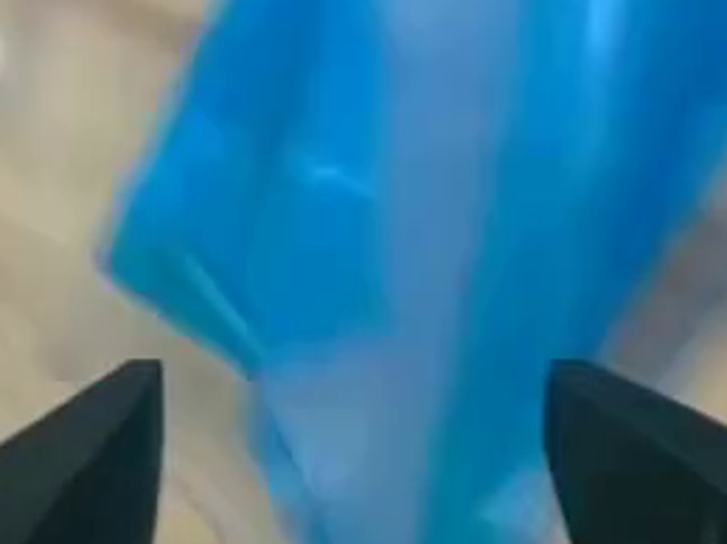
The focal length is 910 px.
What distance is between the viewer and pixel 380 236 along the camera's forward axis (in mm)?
259

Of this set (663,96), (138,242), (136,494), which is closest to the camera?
(136,494)

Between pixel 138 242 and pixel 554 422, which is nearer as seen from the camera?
pixel 554 422

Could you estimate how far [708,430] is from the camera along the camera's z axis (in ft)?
0.282

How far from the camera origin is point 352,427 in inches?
10.45

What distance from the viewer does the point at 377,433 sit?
263 mm

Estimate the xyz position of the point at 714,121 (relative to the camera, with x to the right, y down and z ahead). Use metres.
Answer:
(0.086, -0.037, 0.231)

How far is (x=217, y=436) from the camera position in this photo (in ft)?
0.955

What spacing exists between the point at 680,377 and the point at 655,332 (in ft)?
0.044

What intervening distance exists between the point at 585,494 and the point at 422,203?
0.164m

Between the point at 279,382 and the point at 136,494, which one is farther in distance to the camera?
the point at 279,382

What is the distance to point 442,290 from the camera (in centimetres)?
25.4

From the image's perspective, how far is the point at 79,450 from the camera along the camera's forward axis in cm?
7.8

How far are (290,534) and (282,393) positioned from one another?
4.6 cm

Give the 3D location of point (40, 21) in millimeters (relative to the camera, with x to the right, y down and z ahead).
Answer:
(-112, -87, 305)

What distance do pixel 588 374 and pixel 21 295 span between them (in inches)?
10.10

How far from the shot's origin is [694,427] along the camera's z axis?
8.6 cm

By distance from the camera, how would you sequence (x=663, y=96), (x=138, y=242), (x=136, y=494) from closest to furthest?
(x=136, y=494), (x=663, y=96), (x=138, y=242)

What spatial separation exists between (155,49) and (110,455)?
0.235 meters

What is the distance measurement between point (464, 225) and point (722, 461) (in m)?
0.175

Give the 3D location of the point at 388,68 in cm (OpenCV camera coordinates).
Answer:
(0.7, -5.7, 25.4)

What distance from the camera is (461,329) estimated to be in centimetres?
25.3
